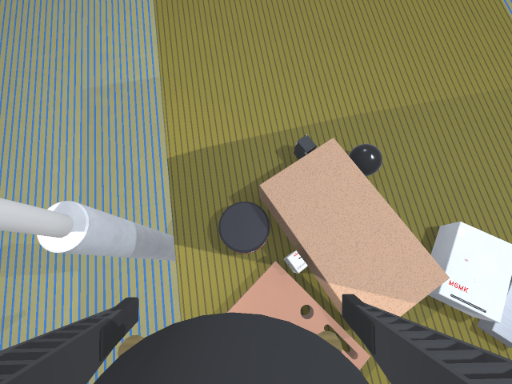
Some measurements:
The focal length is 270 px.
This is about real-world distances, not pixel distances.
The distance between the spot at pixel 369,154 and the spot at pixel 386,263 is 17 cm.
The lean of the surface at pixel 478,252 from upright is 90 degrees.
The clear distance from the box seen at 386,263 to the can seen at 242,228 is 1 cm.
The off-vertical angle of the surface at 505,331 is 89 degrees.
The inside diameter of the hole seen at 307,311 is 2 cm.
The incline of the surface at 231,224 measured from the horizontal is 0 degrees.
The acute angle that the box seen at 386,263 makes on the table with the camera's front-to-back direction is 29 degrees.
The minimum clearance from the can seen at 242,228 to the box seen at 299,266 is 4 cm.
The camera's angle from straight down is 16 degrees.
